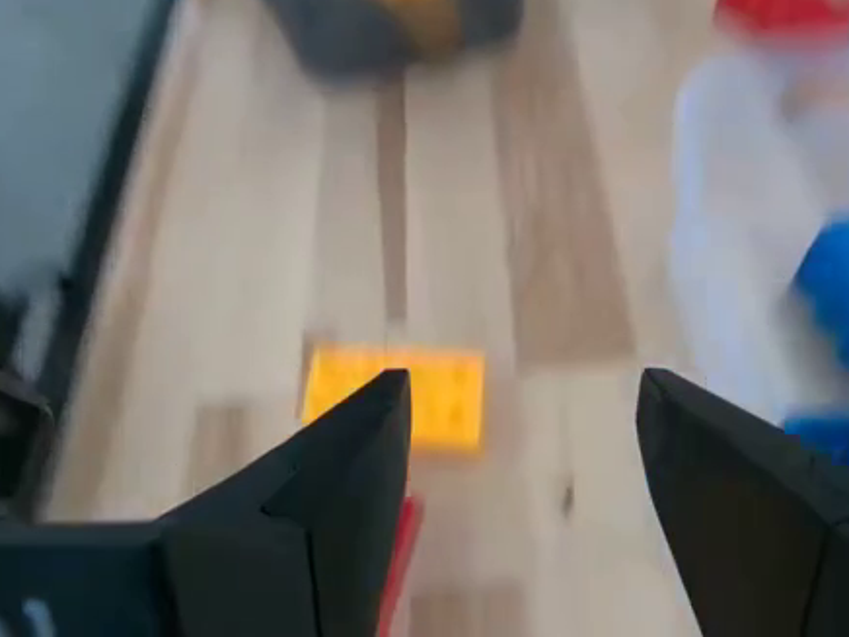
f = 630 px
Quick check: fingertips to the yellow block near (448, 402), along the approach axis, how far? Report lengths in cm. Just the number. 9.5
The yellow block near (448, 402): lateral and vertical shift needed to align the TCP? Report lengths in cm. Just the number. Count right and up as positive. -1.6, -5.7
